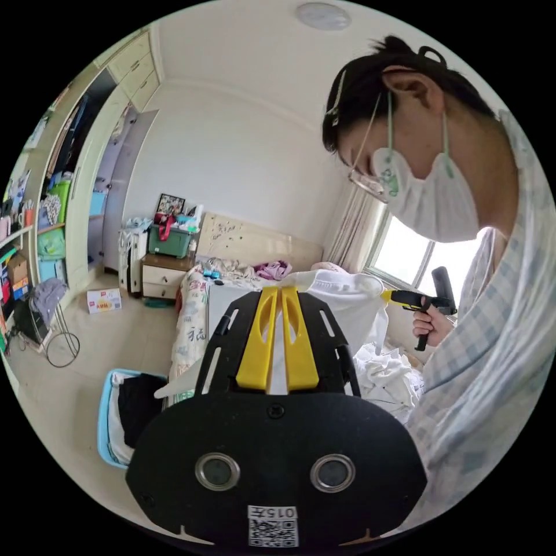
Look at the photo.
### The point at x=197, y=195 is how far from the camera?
181.8 centimetres

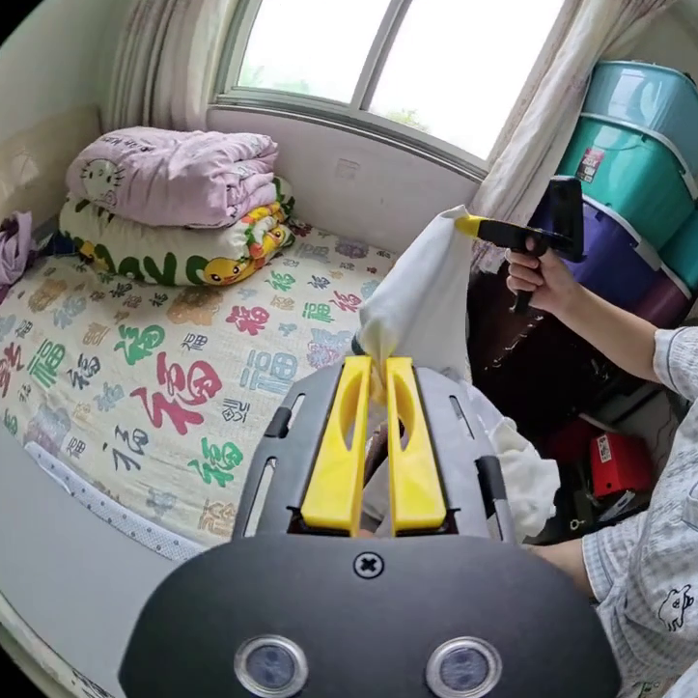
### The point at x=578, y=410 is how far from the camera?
101.3 centimetres

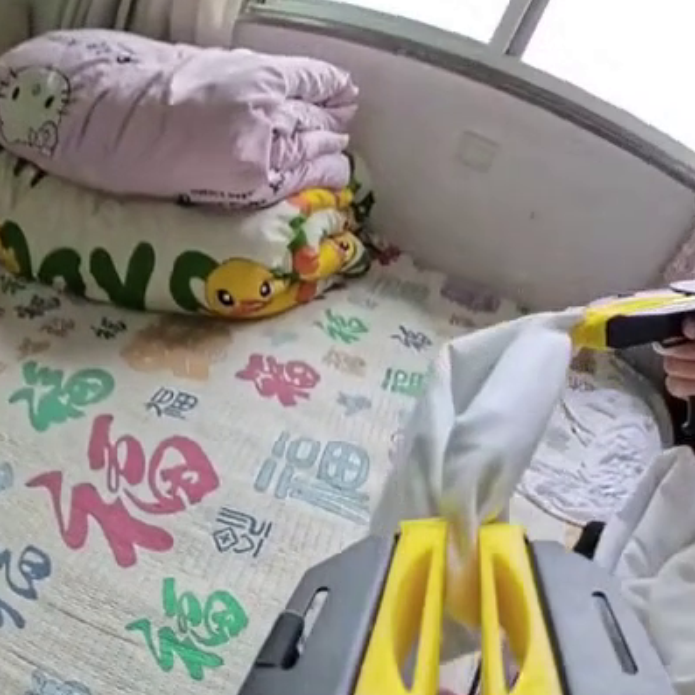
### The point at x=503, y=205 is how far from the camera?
135.4 centimetres

